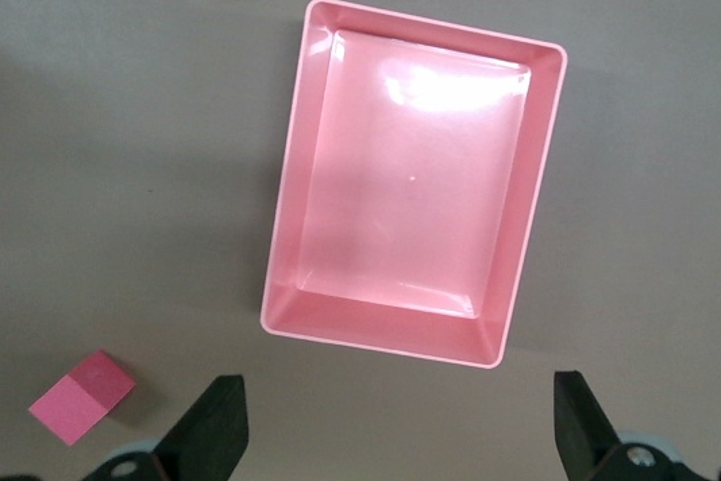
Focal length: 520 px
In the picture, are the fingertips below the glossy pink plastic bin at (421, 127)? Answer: yes
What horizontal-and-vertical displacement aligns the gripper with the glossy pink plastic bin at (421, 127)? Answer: right 0.0 cm, then up 8.0 cm
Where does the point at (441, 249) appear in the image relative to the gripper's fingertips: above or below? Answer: above
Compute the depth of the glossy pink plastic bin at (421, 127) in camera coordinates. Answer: roughly 58.0 cm
